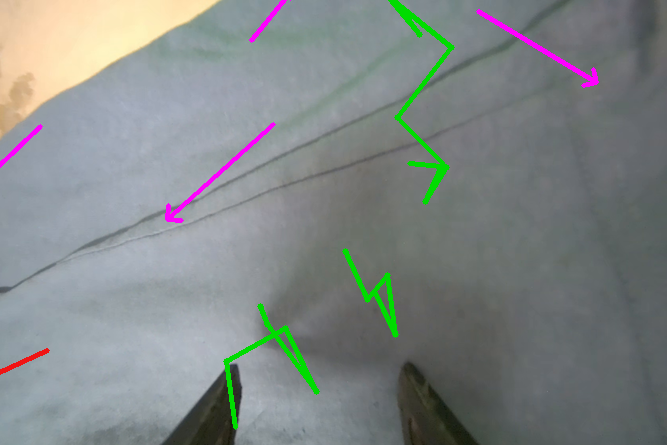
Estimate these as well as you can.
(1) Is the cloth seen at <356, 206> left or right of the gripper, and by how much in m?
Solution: 0.015 m to the right
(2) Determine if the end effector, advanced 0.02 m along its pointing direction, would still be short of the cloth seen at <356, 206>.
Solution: yes
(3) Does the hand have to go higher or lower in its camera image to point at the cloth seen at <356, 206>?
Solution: up
